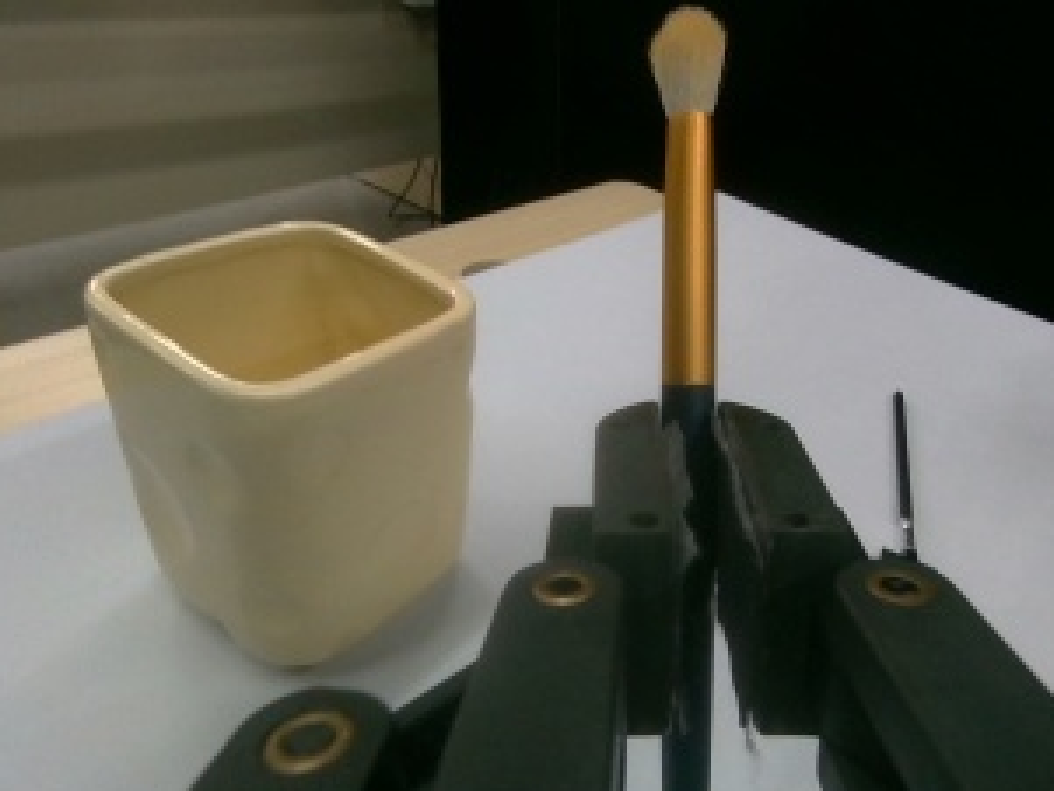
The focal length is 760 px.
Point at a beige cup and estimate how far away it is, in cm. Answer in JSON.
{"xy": [285, 341], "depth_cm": 25.6}
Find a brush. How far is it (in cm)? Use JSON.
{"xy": [684, 54], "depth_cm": 8.2}
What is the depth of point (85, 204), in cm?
127.5
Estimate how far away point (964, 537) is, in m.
0.342
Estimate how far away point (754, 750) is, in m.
0.231
